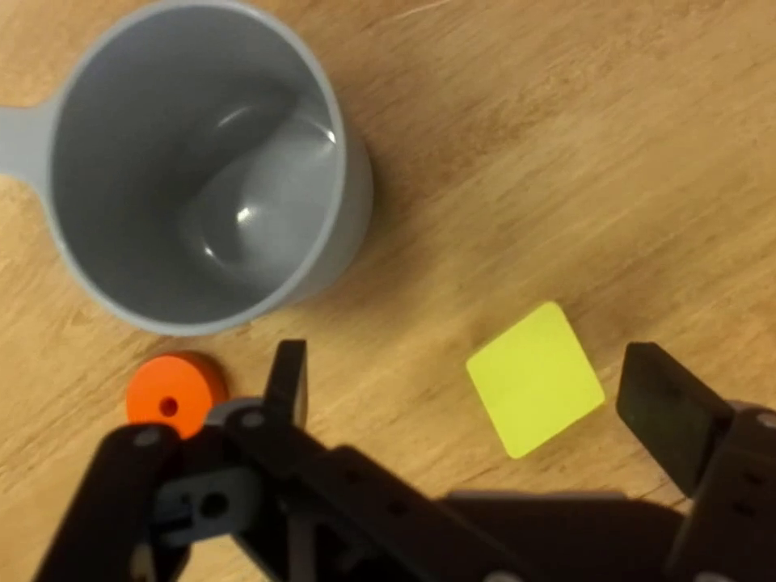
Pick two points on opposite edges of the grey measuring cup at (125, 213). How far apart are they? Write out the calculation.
Physical span ≈ 7.4 cm
Opposite edges: (80, 61), (162, 334)
Span in the image = √((162 - 80)² + (334 - 61)²) = 285 px
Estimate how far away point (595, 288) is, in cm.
17.8
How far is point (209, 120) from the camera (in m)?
0.200
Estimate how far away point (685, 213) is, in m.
0.171
